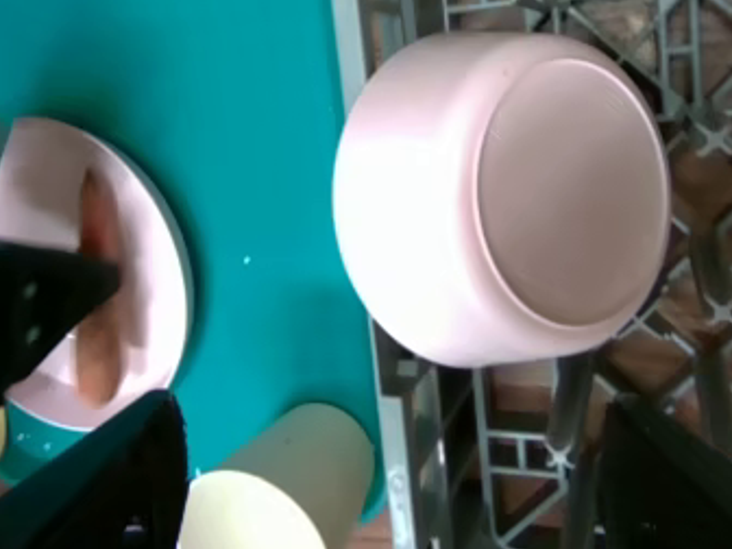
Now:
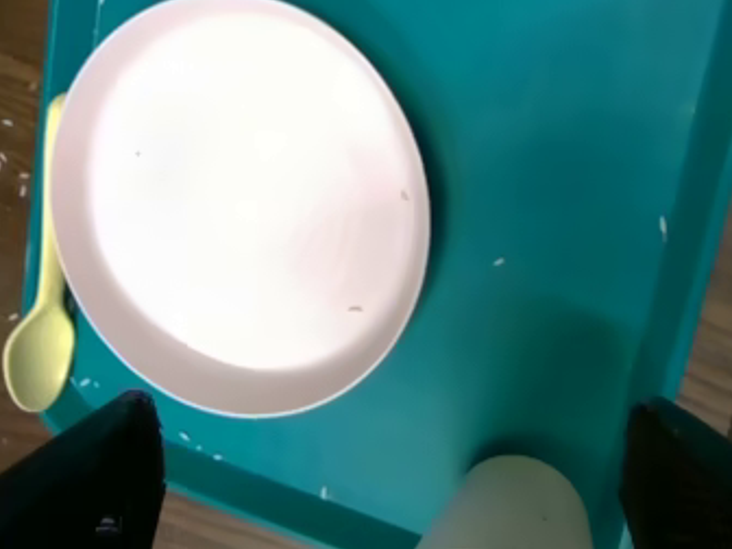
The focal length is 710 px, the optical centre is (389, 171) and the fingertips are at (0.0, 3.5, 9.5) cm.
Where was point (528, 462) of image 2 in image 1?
[313, 407]
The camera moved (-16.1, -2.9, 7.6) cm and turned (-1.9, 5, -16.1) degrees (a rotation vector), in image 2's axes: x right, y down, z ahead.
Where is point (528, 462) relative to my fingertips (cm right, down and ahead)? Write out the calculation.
Same point in image 1: (313, 407)
Lens distortion: small
With the camera's turn undone = (313, 407) rotated by (1.9, -5, 16.1) degrees = (191, 346)
Shift in x = 191 − 528 = -337 px
Pixels from centre = 191 − 389 = -198 px
Depth = (focal length × move right − pixels from centre × move ahead) ÷ shift = (710 × (-16.1) − (-198) × 7.6) ÷ (-337) = (-11431 − (-1504.8)) ÷ (-337) = -9926.2 ÷ (-337) = 29.5 cm
Right of the camera ≈ 5.8 cm
Down from the camera ≈ 12.2 cm
Offset = (right, down, depth) − fingertips = (5.8, 12.2, 29.5) − (0.0, 3.5, 9.5) = (5.8, 8.7, 20.0) cm
Is that point where the fingertips would close? no
